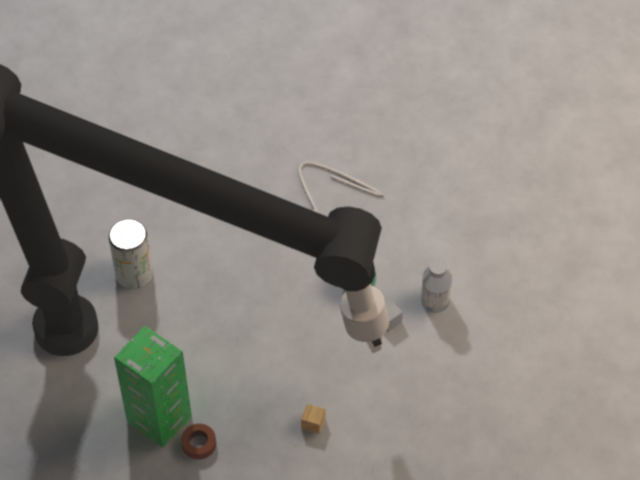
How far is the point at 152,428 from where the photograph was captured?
2.872 meters

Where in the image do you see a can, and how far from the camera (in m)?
[131, 254], 2.993 m

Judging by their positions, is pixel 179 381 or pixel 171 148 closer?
pixel 179 381

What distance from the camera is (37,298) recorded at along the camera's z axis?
2880 mm

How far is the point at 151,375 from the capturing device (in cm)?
274.2

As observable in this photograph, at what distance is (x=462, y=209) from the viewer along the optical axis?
317.4 centimetres

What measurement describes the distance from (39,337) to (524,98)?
101.2 centimetres

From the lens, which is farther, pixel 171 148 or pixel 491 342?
pixel 171 148

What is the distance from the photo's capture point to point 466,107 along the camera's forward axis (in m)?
3.308

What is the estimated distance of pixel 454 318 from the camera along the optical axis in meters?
3.042

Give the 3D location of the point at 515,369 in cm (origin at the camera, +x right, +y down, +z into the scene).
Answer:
(32.9, 21.8, 298.3)

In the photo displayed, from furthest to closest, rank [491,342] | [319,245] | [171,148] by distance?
[171,148] > [491,342] > [319,245]

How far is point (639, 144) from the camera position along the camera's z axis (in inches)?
128.10

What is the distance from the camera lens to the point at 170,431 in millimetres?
2894

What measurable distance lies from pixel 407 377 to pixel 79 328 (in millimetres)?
559

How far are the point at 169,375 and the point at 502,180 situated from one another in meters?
0.783

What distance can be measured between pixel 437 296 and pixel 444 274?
0.049 metres

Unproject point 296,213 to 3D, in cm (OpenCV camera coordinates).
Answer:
(-3.4, -3.9, 259.3)
